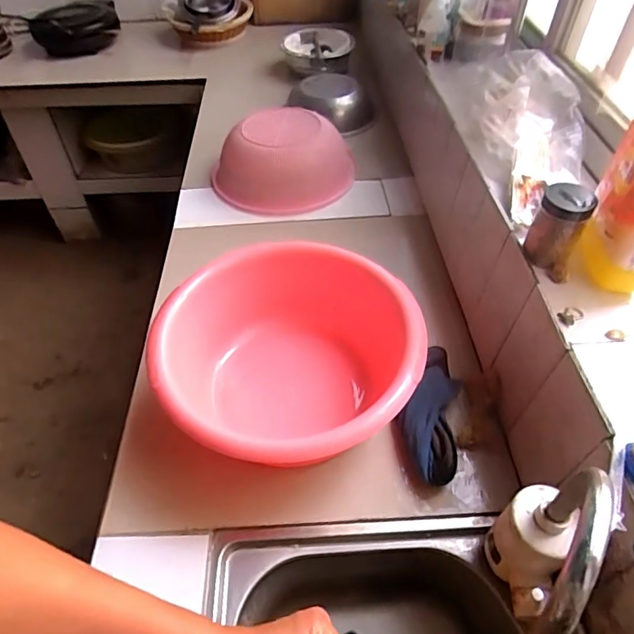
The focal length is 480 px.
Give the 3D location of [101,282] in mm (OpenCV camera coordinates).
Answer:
(-806, -130, 1785)

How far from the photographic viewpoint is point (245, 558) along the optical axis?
0.580m

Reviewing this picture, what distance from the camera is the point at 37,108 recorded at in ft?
5.135

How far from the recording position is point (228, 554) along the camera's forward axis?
57.9cm

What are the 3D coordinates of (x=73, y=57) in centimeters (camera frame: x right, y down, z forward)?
(-79.2, -84.3, 155.0)

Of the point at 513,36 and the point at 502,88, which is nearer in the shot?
the point at 502,88

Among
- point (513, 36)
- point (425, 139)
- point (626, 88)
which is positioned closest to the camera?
point (626, 88)

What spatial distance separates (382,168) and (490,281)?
619 millimetres

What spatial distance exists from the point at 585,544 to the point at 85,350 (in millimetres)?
1616

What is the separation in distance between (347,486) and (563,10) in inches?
33.54

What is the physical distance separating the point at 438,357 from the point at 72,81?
1433 mm

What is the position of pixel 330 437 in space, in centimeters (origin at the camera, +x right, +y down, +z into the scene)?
(1.5, 13.1, 51.7)

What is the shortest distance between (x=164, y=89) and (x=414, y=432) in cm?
131.7

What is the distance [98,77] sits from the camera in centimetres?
145.0

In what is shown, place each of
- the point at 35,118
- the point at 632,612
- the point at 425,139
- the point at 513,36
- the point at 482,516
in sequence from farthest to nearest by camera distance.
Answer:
the point at 35,118, the point at 425,139, the point at 513,36, the point at 482,516, the point at 632,612

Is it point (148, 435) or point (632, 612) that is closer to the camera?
point (632, 612)

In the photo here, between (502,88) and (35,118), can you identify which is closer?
(502,88)

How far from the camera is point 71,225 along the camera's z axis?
6.554ft

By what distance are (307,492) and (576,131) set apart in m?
0.641

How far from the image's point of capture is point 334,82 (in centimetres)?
118.8

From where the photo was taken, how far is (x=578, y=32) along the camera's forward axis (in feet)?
2.734

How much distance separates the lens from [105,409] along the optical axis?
148.1 cm

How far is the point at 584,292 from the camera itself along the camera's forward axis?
56.7cm
